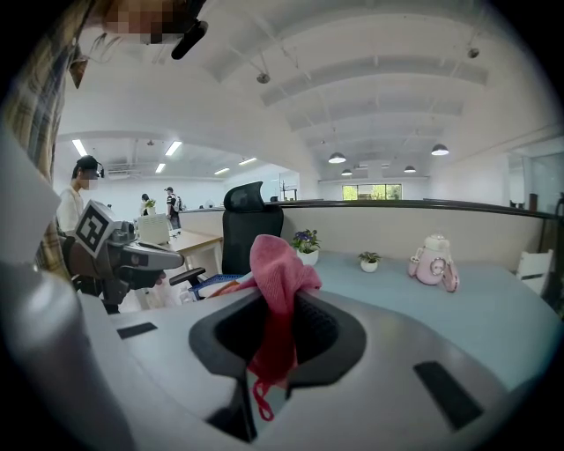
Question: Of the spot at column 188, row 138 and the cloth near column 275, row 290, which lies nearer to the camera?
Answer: the cloth near column 275, row 290

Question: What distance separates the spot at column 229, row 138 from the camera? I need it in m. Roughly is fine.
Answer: 2.34 m

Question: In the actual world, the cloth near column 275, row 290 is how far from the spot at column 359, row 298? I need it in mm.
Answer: 359 mm

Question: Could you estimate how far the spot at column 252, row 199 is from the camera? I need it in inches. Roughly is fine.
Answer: 28 in

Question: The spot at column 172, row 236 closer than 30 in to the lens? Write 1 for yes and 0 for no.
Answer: 0

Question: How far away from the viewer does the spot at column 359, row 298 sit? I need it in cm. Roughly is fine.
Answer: 32 cm

